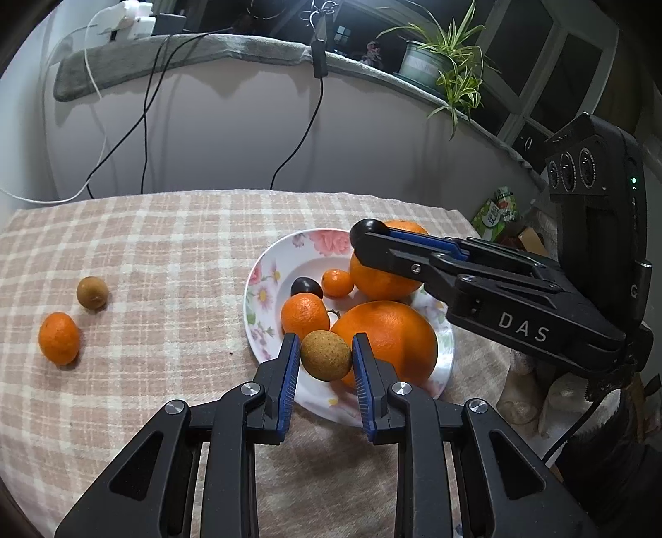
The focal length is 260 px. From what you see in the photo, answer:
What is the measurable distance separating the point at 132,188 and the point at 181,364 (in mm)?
397

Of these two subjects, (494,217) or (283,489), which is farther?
(494,217)

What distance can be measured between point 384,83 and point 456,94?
130 millimetres

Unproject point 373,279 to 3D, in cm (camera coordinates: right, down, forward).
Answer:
(3.5, 0.3, 18.7)

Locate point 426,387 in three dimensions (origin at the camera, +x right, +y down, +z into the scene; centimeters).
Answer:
(7.4, 8.4, 16.8)

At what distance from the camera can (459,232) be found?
423 mm

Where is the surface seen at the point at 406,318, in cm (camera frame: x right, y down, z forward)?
(4.9, 2.7, 15.2)

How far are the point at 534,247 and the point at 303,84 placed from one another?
80.1 cm

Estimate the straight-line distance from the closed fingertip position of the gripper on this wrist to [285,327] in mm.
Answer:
48

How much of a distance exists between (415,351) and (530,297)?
0.082m

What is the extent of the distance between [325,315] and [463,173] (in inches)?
26.16

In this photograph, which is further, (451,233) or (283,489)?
(451,233)

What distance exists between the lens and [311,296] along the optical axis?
6.92 inches

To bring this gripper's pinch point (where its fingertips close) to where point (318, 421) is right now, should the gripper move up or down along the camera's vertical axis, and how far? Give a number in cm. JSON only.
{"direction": "down", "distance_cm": 6.5}

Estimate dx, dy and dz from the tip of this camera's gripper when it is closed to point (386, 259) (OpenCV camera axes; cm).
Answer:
(3.2, -4.3, 0.4)

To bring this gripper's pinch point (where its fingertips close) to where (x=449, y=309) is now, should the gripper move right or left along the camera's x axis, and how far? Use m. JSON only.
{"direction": "right", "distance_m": 0.047}

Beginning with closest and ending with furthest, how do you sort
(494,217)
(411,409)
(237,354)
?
(411,409), (237,354), (494,217)

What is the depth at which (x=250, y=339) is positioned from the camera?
0.483 ft

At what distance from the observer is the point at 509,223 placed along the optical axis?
671 mm

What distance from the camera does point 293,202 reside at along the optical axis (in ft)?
1.018

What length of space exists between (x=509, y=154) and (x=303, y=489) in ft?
2.966

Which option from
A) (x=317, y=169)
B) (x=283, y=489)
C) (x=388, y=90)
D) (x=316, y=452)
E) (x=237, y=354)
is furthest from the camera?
(x=317, y=169)

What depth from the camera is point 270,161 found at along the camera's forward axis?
17.04 inches

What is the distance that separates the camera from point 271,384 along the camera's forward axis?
0.082 metres

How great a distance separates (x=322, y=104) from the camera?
37.0 centimetres

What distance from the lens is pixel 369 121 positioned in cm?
42.4

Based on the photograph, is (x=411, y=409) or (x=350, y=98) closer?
(x=411, y=409)
